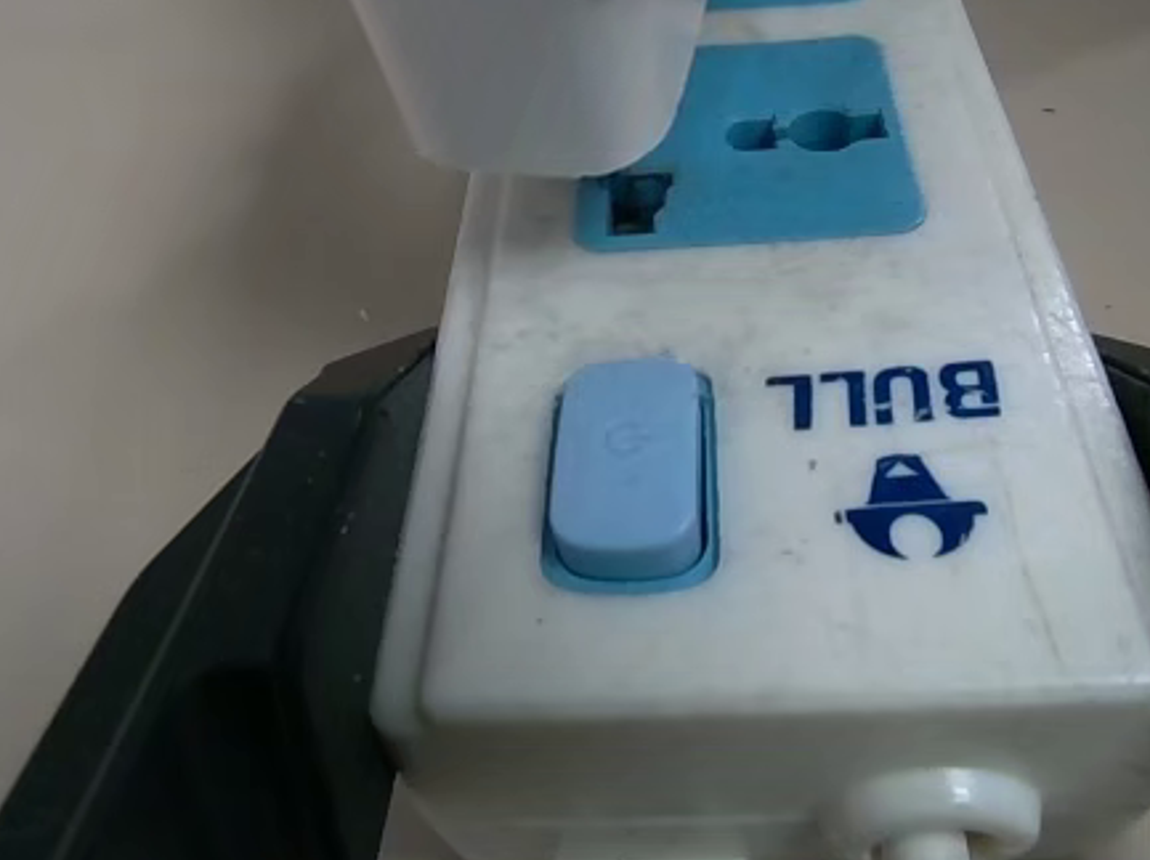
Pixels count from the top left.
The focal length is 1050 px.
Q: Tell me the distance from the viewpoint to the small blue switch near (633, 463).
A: around 7.6 centimetres
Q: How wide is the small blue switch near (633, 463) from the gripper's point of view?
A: around 1.1 centimetres
